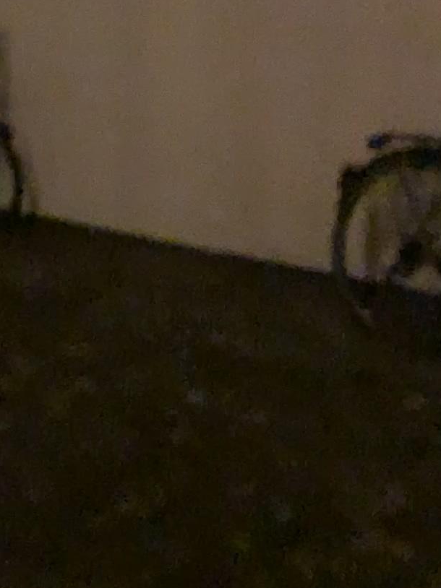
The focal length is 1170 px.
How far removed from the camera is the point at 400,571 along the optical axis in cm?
296

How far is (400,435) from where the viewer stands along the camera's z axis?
3645mm

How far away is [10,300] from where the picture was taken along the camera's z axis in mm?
4870

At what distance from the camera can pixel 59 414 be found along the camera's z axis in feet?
12.6

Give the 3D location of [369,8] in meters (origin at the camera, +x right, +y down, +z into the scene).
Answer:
(0.53, -1.03, 4.32)

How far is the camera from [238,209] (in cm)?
498

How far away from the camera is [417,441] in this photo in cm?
361

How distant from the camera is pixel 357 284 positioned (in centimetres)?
470

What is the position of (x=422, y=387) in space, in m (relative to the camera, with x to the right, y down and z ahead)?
(0.67, 0.31, 3.95)

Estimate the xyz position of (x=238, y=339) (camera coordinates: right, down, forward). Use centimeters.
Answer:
(7, 17, 439)

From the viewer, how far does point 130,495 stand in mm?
3328

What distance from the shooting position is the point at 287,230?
4.85 m
